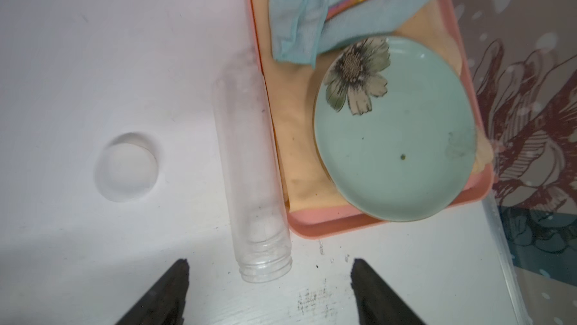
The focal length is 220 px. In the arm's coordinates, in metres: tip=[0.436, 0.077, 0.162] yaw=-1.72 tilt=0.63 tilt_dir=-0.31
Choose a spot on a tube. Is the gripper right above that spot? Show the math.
Tube: at (253, 170)
Spot straight below the gripper: (254, 217)
Error right in the picture ≈ -0.002 m
Error up in the picture ≈ 0.048 m
Picture right, in the arm's axes = (cos(yaw), sin(yaw)) = (cos(-1.72), sin(-1.72)) = (-0.149, -0.989)
Picture up, in the arm's axes = (-sin(yaw), cos(yaw)) = (0.989, -0.149)
Move = error right × picture right + error up × picture up = -0.002 × (-0.149, -0.989) + 0.048 × (0.989, -0.149) = (0.048, -0.005) m
Goal = tip + move = (0.436, 0.077) + (0.048, -0.005) = (0.484, 0.072) m
Length of the move = √(0.048² + (-0.005)²) = 0.048 m
Lined up (within 0.02 m)? 0.048 ≥ 0.02, so no
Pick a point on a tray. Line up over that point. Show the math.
Tray: at (326, 224)
Spot straight below the gripper: (254, 217)
Error right in the picture ≈ 0.082 m
Error up in the picture ≈ -0.006 m
Picture right, in the arm's axes = (cos(yaw), sin(yaw)) = (cos(-1.72), sin(-1.72)) = (-0.149, -0.989)
Picture up, in the arm's axes = (-sin(yaw), cos(yaw)) = (0.989, -0.149)
Move = error right × picture right + error up × picture up = 0.082 × (-0.149, -0.989) + (-0.006) × (0.989, -0.149) = (-0.018, -0.080) m
Goal = tip + move = (0.436, 0.077) + (-0.018, -0.080) = (0.418, -0.003) m
Length of the move = √((-0.018)² + (-0.080)²) = 0.082 m
Lined up before the move (within 0.02 m)? 0.082 ≥ 0.02, so no
